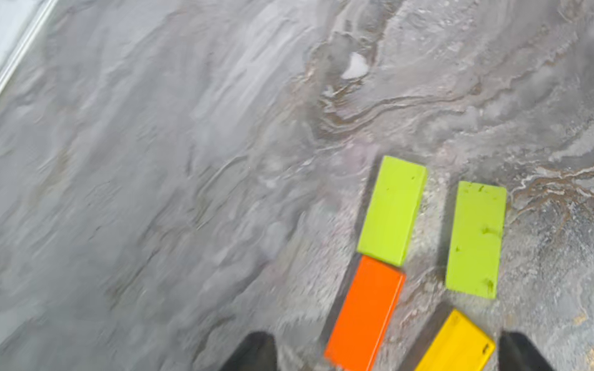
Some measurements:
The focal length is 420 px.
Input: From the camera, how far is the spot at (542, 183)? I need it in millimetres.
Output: Approximately 238 mm
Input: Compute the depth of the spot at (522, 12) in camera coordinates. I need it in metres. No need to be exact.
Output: Approximately 0.25 m
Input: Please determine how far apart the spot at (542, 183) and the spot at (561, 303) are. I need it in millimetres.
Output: Approximately 65 mm
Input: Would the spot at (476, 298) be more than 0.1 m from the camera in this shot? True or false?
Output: True
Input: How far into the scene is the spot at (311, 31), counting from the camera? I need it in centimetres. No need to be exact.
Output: Approximately 32 cm
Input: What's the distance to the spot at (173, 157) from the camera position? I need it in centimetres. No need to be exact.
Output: Approximately 35 cm
